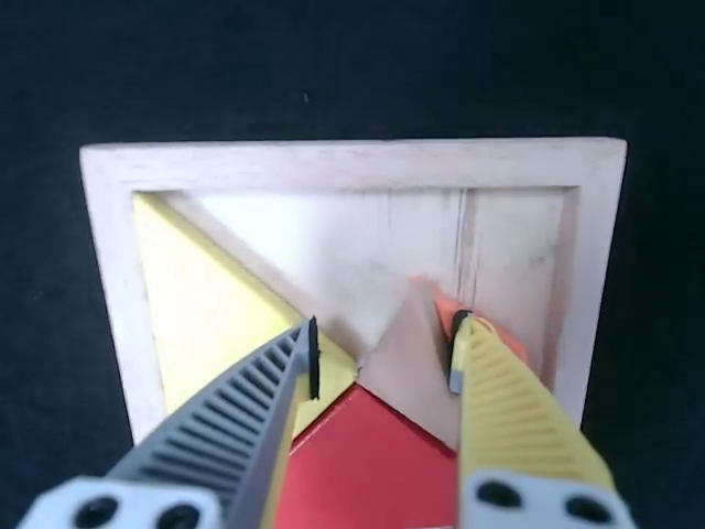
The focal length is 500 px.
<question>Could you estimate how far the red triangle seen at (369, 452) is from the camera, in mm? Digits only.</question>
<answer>137</answer>
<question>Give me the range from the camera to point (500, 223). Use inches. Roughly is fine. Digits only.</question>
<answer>5</answer>
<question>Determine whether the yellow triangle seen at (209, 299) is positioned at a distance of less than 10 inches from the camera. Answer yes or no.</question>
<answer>yes</answer>
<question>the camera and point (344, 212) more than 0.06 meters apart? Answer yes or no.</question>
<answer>yes</answer>
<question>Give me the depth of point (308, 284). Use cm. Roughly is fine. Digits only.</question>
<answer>13</answer>
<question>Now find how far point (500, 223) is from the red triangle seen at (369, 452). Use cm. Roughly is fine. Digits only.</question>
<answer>7</answer>
